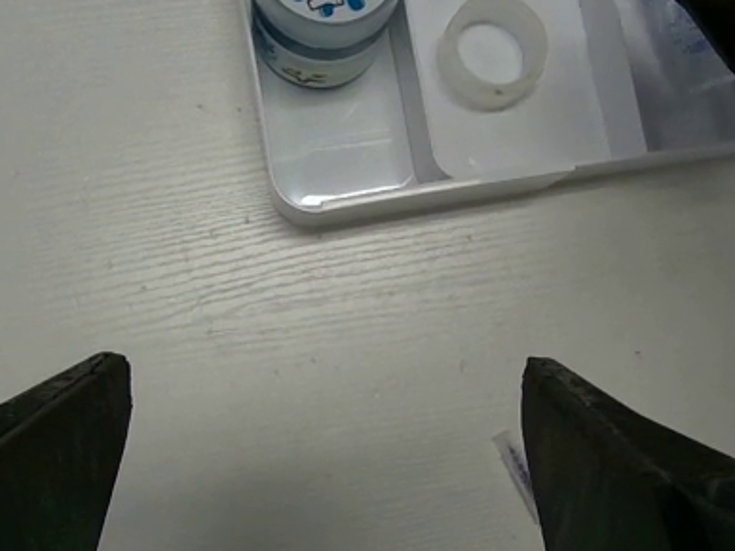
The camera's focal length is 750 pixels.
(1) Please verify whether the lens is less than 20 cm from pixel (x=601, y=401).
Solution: Yes
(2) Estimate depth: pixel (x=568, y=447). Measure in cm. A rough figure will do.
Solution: 11 cm
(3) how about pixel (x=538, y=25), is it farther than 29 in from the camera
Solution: No
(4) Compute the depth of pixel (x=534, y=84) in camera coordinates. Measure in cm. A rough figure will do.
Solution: 38 cm
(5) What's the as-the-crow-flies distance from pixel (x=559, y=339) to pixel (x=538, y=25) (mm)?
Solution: 153 mm
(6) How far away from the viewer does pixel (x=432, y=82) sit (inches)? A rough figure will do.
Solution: 14 in
